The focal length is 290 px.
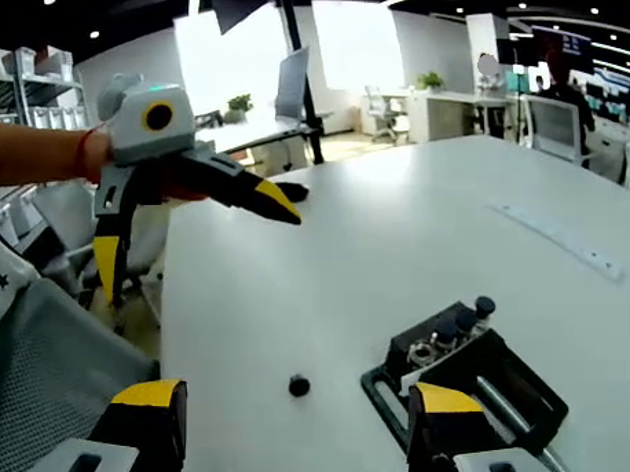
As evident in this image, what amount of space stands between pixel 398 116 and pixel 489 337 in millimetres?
4428

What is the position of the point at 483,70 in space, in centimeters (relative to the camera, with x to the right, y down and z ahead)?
(246.9, -238.5, 321.3)

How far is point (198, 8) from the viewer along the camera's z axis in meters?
2.90

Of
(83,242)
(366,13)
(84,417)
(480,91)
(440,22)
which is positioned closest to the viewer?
(84,417)

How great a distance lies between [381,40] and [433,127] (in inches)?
83.77

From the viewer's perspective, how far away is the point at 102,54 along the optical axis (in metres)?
2.70

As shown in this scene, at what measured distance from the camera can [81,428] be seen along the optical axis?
0.14 metres

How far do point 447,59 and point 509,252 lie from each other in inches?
241.30

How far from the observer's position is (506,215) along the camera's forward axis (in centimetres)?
44.5

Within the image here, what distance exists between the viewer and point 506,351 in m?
0.22

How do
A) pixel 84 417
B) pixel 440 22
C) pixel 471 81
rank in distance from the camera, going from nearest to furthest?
1. pixel 84 417
2. pixel 440 22
3. pixel 471 81

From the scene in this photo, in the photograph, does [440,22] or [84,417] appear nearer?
[84,417]

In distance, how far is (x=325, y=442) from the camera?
0.18 metres

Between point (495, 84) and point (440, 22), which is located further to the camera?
point (440, 22)

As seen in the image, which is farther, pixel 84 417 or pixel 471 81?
pixel 471 81

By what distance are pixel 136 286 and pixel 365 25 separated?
5101mm

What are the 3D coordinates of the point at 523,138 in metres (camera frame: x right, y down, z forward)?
(2.895, -1.367, 3.123)

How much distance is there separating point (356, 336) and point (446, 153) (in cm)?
72.6

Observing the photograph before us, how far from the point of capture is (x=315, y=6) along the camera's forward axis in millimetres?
3667

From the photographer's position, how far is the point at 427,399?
4.73 inches

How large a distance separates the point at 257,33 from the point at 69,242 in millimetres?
3939

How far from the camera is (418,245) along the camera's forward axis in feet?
1.32

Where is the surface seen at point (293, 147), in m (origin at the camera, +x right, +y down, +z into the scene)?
(-0.084, -0.366, 1.175)
